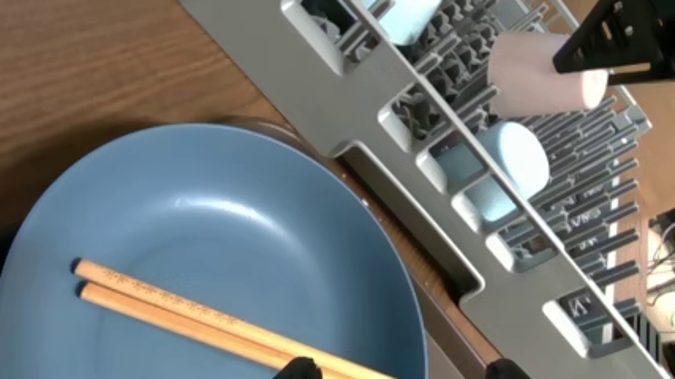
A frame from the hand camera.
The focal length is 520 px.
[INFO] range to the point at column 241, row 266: 0.295 m.
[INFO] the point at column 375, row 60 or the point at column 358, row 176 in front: The point at column 375, row 60.
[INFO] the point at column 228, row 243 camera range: 0.297 m.
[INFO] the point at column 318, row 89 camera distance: 0.363 m.
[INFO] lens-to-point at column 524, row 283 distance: 0.365 m.
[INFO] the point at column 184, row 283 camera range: 0.272 m.
